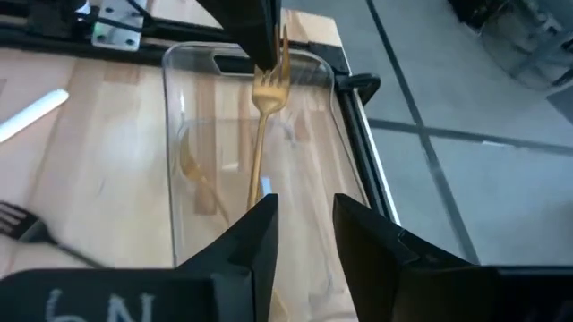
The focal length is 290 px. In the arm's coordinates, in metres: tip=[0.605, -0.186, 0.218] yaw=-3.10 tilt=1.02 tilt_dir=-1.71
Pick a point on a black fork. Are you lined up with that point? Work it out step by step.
Black fork: pixel (22, 226)
Where the gripper would land if it went straight down: (235, 301)
Gap right in the picture ≈ -0.186 m
Gap up in the picture ≈ 0.046 m
Picture right, in the arm's axes = (cos(yaw), sin(yaw)) = (cos(-3.10), sin(-3.10)) = (-0.999, -0.042)
Picture up, in the arm's axes = (-sin(yaw), cos(yaw)) = (0.042, -0.999)
Move = gap right × picture right + gap up × picture up = -0.186 × (-0.999, -0.042) + 0.046 × (0.042, -0.999) = (0.188, -0.038) m
Goal = tip + move = (0.605, -0.186) + (0.188, -0.038) = (0.793, -0.224) m
Length of the move = √(0.188² + (-0.038)²) = 0.192 m
Lined up (within 0.02 m)? 0.192 ≥ 0.02, so no
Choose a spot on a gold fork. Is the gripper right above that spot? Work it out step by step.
Gold fork: pixel (271, 83)
Where the gripper would land if it went straight down: (235, 301)
Gap right in the picture ≈ -0.011 m, after correcting for the viewing angle (in raw pixels, the point is right of the landing spot)
Gap up in the picture ≈ 0.107 m
Picture right, in the arm's axes = (cos(yaw), sin(yaw)) = (cos(-3.10), sin(-3.10)) = (-0.999, -0.042)
Picture up, in the arm's axes = (-sin(yaw), cos(yaw)) = (0.042, -0.999)
Move = gap right × picture right + gap up × picture up = -0.011 × (-0.999, -0.042) + 0.107 × (0.042, -0.999) = (0.015, -0.106) m
Goal = tip + move = (0.605, -0.186) + (0.015, -0.106) = (0.620, -0.292) m
Length of the move = √(0.015² + (-0.106)²) = 0.107 m
Lined up (within 0.02 m)? 0.107 ≥ 0.02, so no
